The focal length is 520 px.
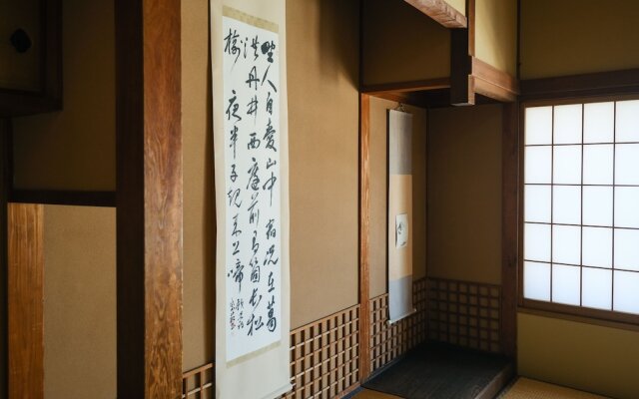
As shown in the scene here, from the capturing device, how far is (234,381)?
8.32 feet

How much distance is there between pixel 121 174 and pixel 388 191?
3011mm

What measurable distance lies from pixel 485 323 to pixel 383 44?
2491 mm

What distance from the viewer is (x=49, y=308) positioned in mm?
1833

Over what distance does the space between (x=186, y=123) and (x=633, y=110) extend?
3296 millimetres

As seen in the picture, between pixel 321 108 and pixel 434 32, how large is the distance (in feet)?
2.94

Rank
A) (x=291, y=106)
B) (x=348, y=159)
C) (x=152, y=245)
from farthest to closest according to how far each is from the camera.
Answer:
(x=348, y=159) > (x=291, y=106) > (x=152, y=245)

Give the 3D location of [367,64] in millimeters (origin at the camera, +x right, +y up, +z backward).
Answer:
(337, 942, -3641)

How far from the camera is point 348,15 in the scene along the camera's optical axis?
357 cm

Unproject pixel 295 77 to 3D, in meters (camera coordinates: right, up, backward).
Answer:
(-0.14, 0.70, -3.01)

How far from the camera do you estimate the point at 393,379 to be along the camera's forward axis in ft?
12.6

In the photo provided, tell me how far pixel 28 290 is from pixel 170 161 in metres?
0.96

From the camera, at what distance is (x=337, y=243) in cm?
343

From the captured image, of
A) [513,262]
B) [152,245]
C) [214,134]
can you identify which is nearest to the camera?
[152,245]

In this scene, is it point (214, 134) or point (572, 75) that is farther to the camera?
point (572, 75)

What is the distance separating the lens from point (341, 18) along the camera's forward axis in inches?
137

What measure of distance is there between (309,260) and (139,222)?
205cm

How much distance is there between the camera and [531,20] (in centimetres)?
415

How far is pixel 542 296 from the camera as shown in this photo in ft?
13.9

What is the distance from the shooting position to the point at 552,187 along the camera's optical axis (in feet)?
13.8

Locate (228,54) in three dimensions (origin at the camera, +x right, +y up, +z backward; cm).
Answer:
(-43, 69, -247)

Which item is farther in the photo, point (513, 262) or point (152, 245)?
point (513, 262)
